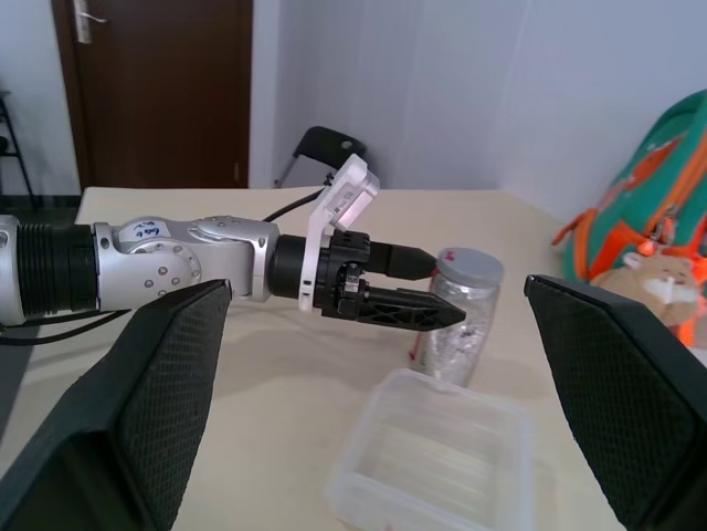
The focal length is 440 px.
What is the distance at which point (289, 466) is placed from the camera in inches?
10.78

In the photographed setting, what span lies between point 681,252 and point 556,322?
48.1 centimetres

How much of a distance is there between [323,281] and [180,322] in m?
0.233

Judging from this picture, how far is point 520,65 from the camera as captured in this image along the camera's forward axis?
85.7 centimetres

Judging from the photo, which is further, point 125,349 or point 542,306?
point 542,306

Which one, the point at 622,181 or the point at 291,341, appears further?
the point at 622,181

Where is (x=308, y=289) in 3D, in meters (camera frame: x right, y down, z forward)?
(-0.028, 0.019, 0.306)

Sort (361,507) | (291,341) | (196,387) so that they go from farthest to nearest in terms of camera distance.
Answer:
(291,341) > (361,507) > (196,387)

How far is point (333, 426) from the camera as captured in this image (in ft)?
1.007

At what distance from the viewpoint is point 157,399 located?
64 mm

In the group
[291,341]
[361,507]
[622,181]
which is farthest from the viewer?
[622,181]

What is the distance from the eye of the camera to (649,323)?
2.78 inches

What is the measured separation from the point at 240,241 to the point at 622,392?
0.858 ft

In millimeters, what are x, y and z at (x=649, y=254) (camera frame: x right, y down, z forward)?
(311, -7, 452)

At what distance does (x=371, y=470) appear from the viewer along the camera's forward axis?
0.281 metres

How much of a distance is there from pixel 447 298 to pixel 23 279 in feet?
0.893

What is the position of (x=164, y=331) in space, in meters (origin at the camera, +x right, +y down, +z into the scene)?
(-0.029, 0.011, 0.070)

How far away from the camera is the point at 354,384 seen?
0.347 metres

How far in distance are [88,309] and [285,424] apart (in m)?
0.148

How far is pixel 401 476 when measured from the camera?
282 millimetres

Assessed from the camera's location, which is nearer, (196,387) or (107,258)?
(196,387)

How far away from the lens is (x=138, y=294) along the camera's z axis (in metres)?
0.279

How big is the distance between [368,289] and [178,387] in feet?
0.791
